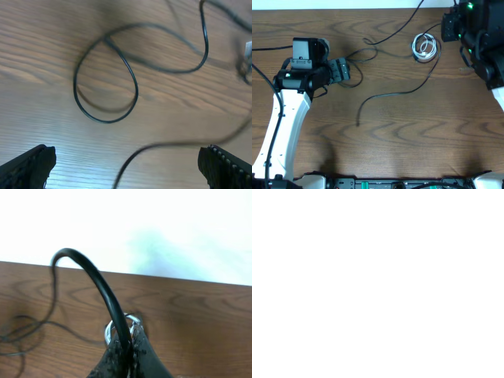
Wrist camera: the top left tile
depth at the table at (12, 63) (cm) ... 25.4
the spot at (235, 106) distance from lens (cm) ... 35.8
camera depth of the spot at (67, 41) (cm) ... 27.8
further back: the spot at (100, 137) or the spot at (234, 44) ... spot at (234, 44)
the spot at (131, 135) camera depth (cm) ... 29.4
